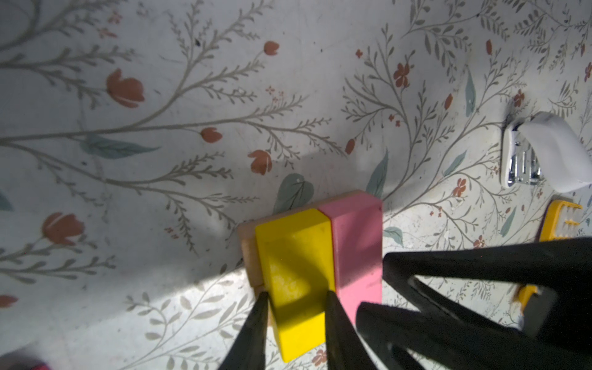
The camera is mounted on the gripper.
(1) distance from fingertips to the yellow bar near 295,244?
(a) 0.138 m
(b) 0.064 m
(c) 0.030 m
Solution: (c)
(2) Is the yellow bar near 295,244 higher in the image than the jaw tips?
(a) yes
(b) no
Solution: (a)
